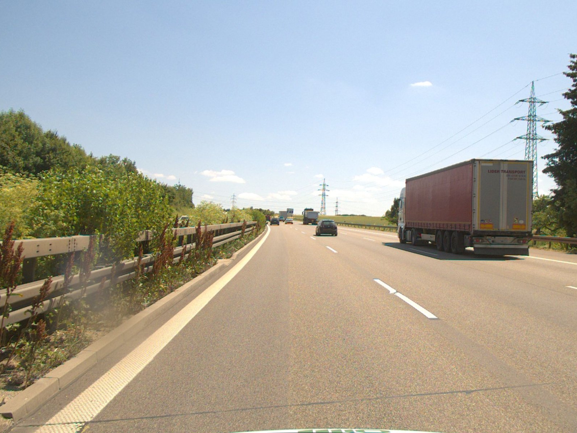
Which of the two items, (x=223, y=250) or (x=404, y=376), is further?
(x=223, y=250)

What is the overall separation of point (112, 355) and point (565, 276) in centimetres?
1440

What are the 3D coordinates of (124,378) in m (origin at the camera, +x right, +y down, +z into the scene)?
(-1.57, 1.48, 5.66)

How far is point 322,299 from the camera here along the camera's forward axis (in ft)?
37.3

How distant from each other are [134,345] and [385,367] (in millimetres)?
3068

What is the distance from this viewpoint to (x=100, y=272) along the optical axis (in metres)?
8.00

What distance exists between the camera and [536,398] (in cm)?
512

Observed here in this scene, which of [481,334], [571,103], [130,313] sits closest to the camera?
[481,334]

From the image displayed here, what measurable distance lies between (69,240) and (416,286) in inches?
333

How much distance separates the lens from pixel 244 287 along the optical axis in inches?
529

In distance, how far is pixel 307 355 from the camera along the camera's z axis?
6.70 m

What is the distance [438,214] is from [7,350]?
26.1 metres

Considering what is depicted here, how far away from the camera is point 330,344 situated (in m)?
7.21

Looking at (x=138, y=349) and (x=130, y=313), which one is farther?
(x=130, y=313)

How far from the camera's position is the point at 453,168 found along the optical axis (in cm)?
2713

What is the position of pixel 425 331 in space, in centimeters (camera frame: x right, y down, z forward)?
(194, 155, 817)

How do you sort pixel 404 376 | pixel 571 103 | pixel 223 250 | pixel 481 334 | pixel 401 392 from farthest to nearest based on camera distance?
pixel 571 103
pixel 223 250
pixel 481 334
pixel 404 376
pixel 401 392

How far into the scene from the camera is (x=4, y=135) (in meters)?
63.3

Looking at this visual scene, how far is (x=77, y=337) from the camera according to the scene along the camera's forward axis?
22.7ft

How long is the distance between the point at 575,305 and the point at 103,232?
8.50 m

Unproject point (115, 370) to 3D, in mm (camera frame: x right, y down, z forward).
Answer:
(-1744, 1483, 5978)

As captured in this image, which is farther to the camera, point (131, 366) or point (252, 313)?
point (252, 313)

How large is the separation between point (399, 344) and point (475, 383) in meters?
1.82
